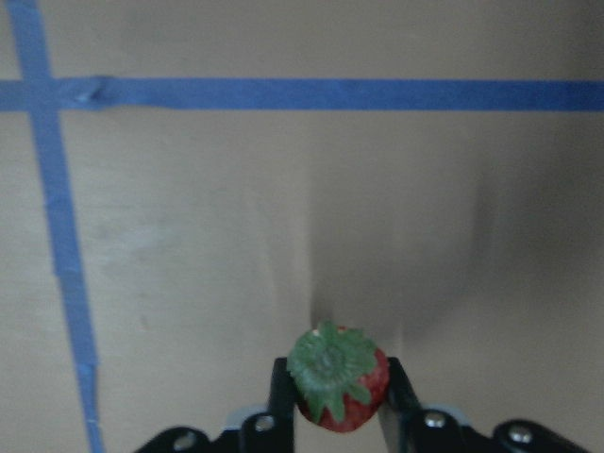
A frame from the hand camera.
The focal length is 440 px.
Query: How far away does point <199, 74> sit from the point where this was shot?
Result: 14.6 cm
Query: What's the length of the vector from point <323, 209> to point <298, 238>?
Result: 1.4 cm
Query: Is point <380, 32> more than 20 cm from where the picture was taken? True or false?
Result: False
Query: Judging from the image, how far is point <380, 32> from point <503, 431>?
Result: 12.2 cm
Query: distance from camera to point <503, 431>?
Result: 10.6 cm
